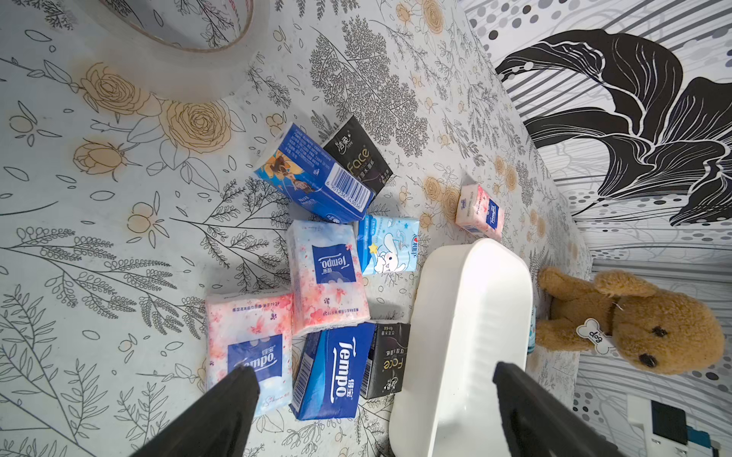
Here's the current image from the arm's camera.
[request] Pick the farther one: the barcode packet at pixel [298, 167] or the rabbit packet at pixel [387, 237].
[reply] rabbit packet
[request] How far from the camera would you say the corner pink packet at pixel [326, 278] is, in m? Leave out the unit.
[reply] 0.182
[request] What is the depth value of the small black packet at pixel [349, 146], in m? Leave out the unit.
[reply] 0.217
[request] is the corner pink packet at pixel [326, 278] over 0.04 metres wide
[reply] yes
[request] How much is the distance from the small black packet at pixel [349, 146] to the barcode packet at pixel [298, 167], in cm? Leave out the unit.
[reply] 6.7
